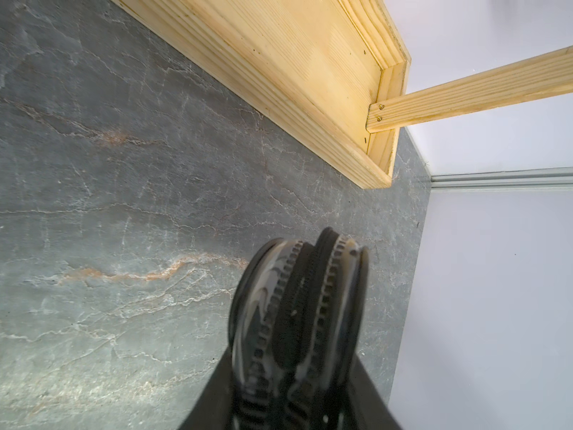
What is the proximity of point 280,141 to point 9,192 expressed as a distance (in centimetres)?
24.2

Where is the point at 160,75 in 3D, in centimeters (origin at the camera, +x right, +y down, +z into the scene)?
(-11.0, -11.4, 20.7)

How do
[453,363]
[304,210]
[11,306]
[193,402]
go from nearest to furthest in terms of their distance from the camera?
[11,306] → [193,402] → [304,210] → [453,363]

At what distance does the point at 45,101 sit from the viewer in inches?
6.27

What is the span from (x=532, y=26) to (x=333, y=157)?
0.359 metres

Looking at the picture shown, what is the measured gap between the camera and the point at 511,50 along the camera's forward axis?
0.402 metres

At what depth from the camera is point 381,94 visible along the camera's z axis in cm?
44.6

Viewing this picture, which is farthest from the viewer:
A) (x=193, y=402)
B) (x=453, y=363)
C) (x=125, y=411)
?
(x=453, y=363)

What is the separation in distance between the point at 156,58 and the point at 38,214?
145mm

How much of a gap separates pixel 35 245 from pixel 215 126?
6.50 inches

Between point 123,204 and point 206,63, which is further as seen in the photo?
point 206,63

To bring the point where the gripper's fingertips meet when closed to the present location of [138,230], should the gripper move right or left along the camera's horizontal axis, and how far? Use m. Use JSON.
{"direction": "left", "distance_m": 0.123}

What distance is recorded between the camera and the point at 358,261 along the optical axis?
0.243 ft

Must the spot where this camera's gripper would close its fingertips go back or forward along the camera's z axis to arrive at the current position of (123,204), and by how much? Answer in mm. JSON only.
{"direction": "forward", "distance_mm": 97}

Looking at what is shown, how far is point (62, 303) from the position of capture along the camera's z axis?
171 mm

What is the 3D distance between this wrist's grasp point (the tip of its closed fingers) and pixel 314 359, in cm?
3.6

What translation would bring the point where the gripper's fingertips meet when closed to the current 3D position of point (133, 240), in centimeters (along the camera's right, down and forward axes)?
(-12.6, -2.9, 10.3)

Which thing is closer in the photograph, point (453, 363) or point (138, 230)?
point (138, 230)

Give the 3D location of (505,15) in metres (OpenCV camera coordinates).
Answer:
(0.329, -0.282, 0.366)

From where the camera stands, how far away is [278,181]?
1.003 feet

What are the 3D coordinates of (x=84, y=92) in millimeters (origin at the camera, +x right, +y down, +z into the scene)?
(-148, -84, 173)

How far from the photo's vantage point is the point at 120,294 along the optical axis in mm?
195

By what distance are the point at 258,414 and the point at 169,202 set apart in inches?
7.58

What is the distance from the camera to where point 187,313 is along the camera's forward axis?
23.3 centimetres

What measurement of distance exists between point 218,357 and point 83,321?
5.16 inches

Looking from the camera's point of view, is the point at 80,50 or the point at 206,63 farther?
the point at 206,63

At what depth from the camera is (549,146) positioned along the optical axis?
0.531 metres
